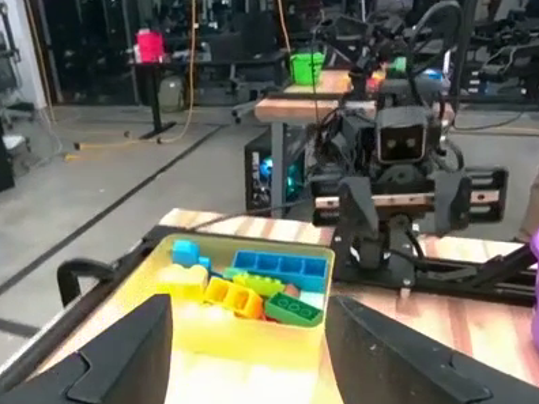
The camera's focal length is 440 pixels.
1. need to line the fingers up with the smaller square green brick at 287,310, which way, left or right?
That's right.
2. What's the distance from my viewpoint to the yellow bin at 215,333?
That's 517 mm.
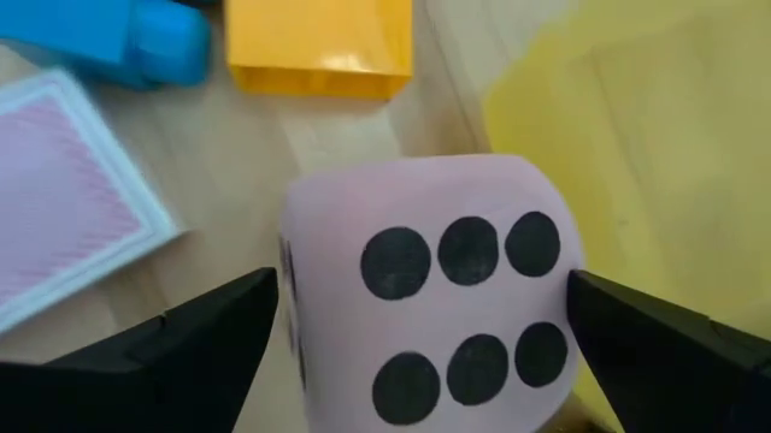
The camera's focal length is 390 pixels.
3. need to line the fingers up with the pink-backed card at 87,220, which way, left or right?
That's left.
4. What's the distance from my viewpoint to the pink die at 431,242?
That's 96 mm.
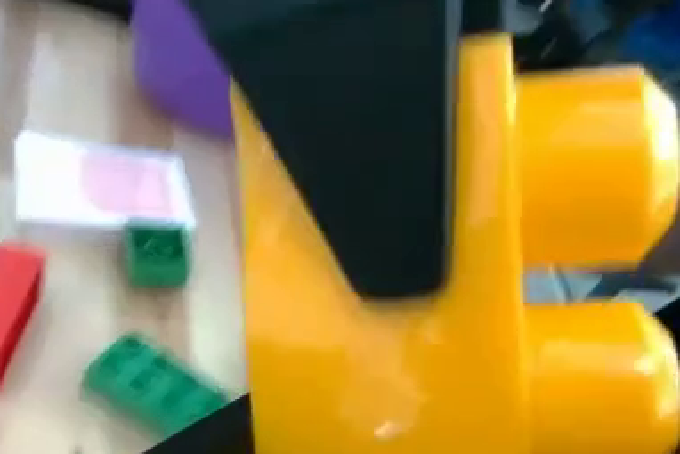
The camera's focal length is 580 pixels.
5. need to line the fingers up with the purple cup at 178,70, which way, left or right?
That's left.
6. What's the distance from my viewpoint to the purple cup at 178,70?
That's 392 mm.
